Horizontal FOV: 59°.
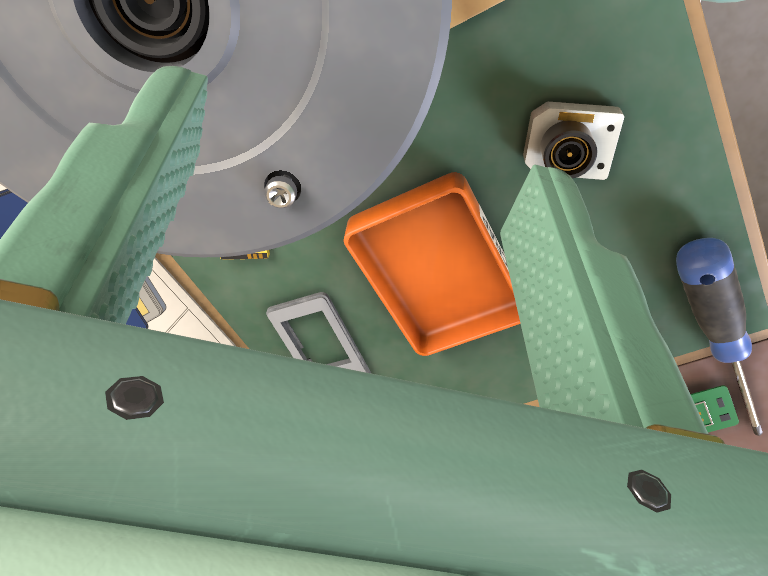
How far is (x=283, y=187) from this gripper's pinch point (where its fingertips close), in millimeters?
50

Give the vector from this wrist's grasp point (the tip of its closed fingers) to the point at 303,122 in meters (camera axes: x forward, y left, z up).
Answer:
(0.036, 0.018, 0.017)

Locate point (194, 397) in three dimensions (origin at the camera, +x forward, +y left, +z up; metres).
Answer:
(0.060, 0.017, -0.010)

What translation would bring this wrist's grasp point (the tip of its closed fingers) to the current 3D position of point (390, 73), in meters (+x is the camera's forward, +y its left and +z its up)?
(0.026, -0.006, 0.028)

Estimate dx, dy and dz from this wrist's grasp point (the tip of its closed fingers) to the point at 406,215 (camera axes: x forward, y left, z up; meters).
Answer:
(0.290, -0.019, 0.019)

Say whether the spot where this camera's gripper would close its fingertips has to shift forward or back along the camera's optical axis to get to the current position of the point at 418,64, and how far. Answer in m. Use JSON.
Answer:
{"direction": "forward", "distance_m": 0.025}

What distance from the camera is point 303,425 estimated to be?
62 mm

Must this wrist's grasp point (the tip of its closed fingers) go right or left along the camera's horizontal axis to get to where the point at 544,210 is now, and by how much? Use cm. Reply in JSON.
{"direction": "right", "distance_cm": 3.7}

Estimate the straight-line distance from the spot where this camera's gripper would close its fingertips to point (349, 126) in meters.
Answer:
0.040

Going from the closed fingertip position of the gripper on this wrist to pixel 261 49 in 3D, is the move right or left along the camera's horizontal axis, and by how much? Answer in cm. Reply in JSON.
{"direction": "left", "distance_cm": 2.8}

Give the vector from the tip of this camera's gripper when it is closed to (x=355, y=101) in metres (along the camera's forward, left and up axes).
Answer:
(0.032, 0.004, 0.022)

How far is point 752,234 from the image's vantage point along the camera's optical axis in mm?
436

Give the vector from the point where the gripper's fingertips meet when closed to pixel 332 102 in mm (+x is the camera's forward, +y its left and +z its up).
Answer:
(32, 10, 22)

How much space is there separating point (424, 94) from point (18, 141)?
11.9 centimetres

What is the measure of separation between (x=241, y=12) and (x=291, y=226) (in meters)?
0.063

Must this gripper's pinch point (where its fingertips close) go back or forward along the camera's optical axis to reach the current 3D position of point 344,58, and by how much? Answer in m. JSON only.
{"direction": "forward", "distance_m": 0.025}

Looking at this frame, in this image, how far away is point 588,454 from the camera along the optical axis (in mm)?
69

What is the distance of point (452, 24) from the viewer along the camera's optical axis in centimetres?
35.9

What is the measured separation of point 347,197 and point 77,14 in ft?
0.279

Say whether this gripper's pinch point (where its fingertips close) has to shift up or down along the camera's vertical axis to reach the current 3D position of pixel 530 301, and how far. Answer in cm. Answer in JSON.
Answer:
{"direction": "down", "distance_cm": 3.1}
